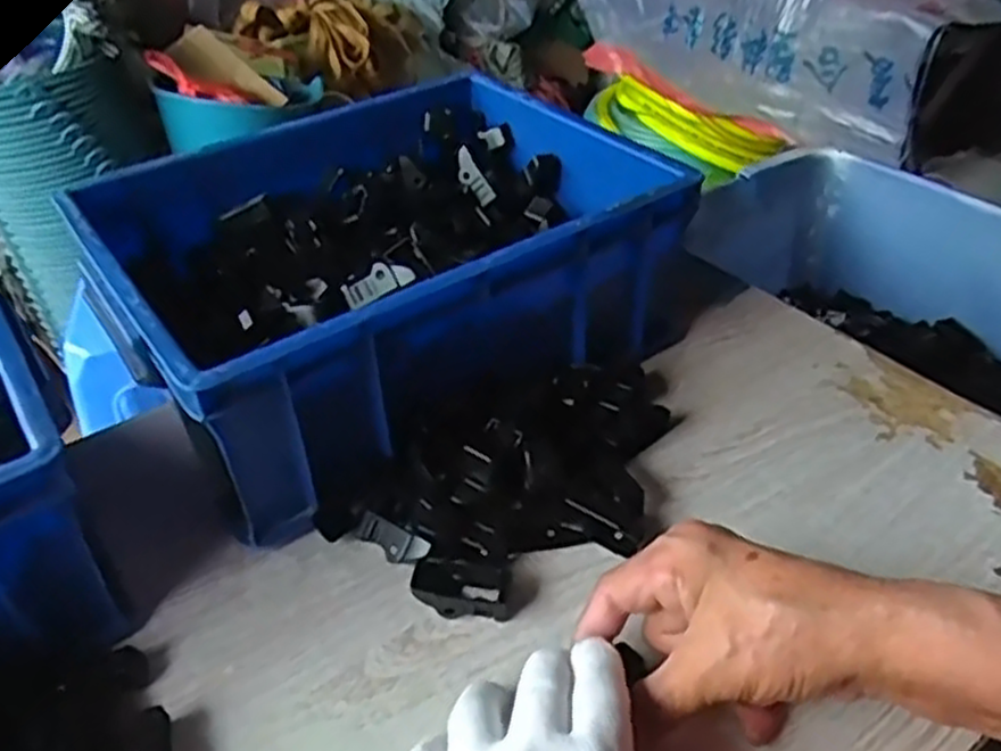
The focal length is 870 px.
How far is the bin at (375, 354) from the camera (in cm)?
57.8
